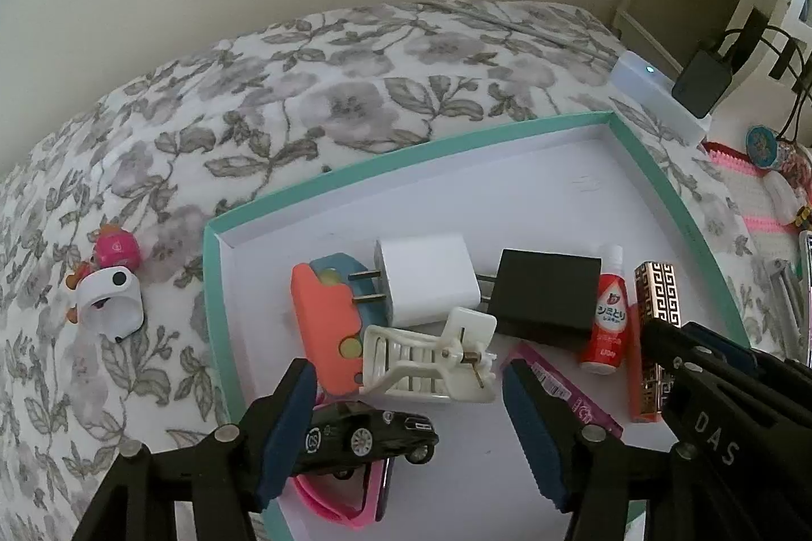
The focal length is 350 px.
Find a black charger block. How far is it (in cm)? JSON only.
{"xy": [545, 295], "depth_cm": 15.0}
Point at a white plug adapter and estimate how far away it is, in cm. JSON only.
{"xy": [429, 278], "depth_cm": 15.7}
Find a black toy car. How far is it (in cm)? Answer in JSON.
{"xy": [364, 433], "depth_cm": 10.6}
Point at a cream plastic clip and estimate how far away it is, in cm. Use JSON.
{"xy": [430, 360], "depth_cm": 12.4}
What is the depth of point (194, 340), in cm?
18.0
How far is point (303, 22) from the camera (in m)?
0.307
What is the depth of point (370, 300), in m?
0.163
